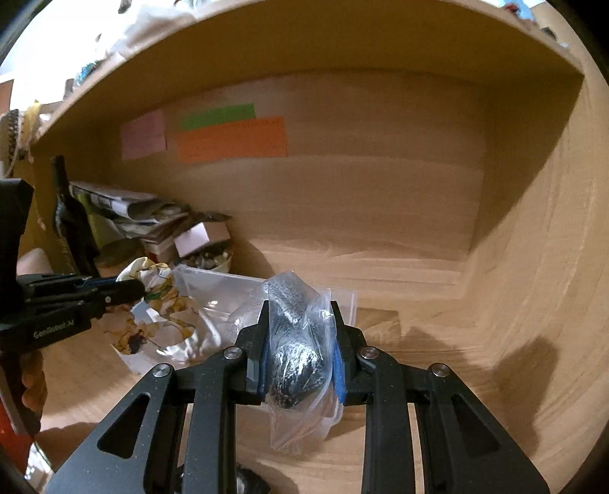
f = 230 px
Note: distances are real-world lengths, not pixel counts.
1. For the log: distance between the spot at pixel (278, 124) and the spot at pixel (345, 274)? Round it. Tell me briefly.
Somewhere around 11in.
2. What distance is the cloth at (152, 300) from the camera at? Round it. Answer in a sentence.
I'd say 7in.
3. How far into the scene is the spot at pixel (278, 124), counting from the camera? Round it. Tell me briefly.
12in, roughly.
4. Say whether the spot at pixel (345, 274) sits closer to the lens than the bin at (213, 289) does. (Y/N)
N
5. the depth at the spot at pixel (488, 240)? Round it. Tell me briefly.
10in or so.
6. How far back from the lens is the spot at pixel (241, 353)? Round it. Tell me briefly.
3in.
